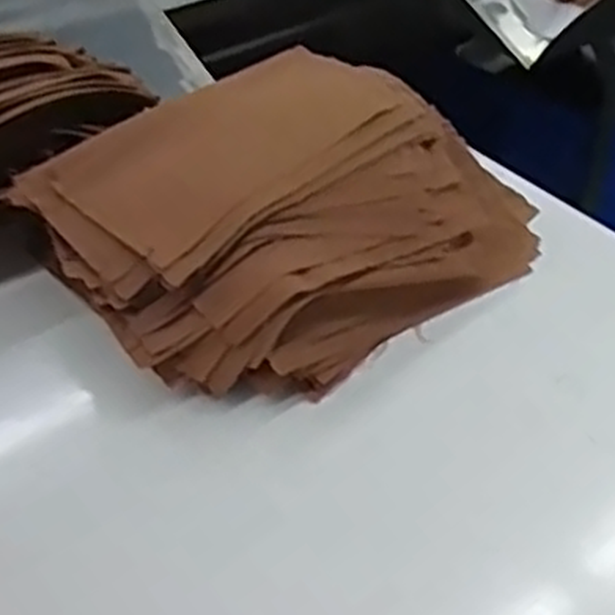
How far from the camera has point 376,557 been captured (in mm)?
515

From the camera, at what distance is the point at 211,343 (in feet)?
1.699

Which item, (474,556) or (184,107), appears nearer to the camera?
(474,556)

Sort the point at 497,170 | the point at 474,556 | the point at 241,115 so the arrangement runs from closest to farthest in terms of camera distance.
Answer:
the point at 474,556, the point at 241,115, the point at 497,170

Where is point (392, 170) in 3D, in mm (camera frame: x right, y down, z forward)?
(53, -85, 575)

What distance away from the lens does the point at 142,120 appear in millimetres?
591

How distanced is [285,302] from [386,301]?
0.073 meters

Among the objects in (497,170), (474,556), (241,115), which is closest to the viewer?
(474,556)

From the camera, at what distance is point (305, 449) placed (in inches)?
20.17

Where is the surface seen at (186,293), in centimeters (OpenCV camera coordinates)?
(-6.7, -0.8, 52.1)

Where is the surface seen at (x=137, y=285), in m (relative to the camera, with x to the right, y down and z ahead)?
(-0.094, -0.012, 0.523)

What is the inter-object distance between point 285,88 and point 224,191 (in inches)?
4.33

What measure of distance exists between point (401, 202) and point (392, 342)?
0.086 meters

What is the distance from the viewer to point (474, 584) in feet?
1.711

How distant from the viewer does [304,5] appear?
1030mm

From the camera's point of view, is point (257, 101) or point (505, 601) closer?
point (505, 601)

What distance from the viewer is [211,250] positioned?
0.523 metres

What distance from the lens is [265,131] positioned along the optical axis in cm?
57.4

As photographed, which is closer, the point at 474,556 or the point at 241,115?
the point at 474,556

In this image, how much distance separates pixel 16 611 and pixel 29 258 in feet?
0.744

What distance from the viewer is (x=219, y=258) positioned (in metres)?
0.523

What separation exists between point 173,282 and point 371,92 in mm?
192

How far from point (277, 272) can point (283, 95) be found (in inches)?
5.58
